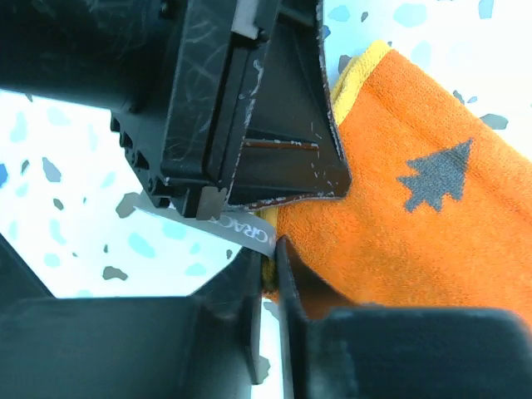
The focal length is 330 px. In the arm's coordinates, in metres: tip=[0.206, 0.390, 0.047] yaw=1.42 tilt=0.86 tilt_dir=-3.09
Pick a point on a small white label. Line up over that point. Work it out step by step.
Small white label: at (237, 232)
Where the gripper would land: (269, 243)
Offset right in the image ≈ -0.007 m
Offset up in the image ≈ 0.008 m
Image right, in the arm's axes = (cos(yaw), sin(yaw)) = (cos(1.42), sin(1.42)) = (0.150, 0.989)
Image up, in the arm's axes = (-sin(yaw), cos(yaw)) = (-0.989, 0.150)
Move = offset right × image right + offset up × image up = -0.007 × (0.150, 0.989) + 0.008 × (-0.989, 0.150) = (-0.009, -0.006) m
Target = tip + move = (0.206, 0.390) + (-0.009, -0.006) = (0.197, 0.384) m
Length of the move = √((-0.009)² + (-0.006)²) = 0.011 m
Already lined up (within 0.02 m)? 0.011 < 0.02, so yes
